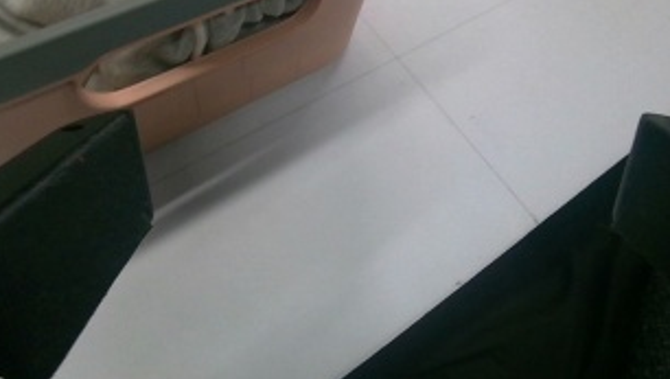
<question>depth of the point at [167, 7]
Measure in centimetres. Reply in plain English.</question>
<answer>13.2 centimeters.</answer>
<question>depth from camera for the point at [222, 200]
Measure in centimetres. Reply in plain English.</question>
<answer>20.2 centimeters from the camera.</answer>
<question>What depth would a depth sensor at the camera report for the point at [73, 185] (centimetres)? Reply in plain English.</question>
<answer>Estimated at 7.0 centimeters.</answer>
